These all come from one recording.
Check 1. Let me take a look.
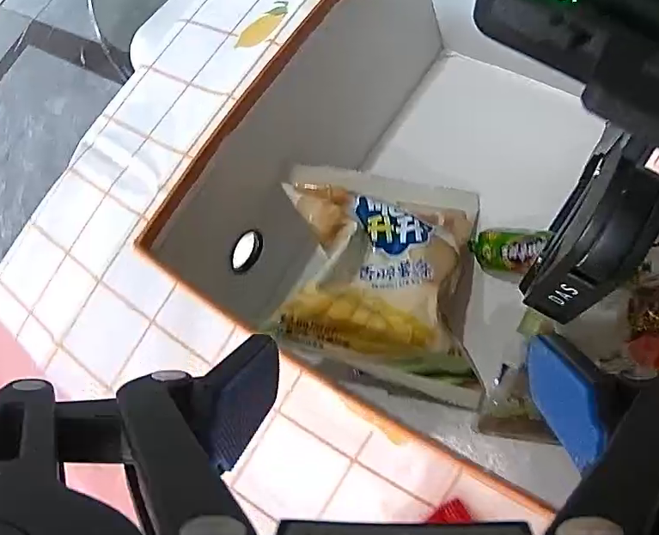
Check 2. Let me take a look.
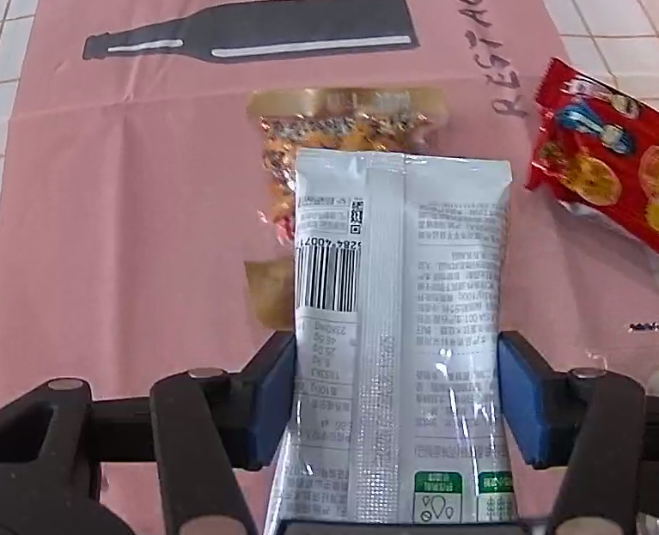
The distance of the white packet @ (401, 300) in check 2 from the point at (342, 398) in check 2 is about 2.8 cm.
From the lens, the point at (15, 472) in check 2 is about 7.1 cm away.
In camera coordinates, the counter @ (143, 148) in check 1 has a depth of 40.7 cm.
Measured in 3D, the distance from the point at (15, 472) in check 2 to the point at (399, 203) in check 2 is 11.7 cm.
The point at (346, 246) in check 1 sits 26.0 cm from the camera.
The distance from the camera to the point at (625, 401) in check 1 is 9.5 cm.
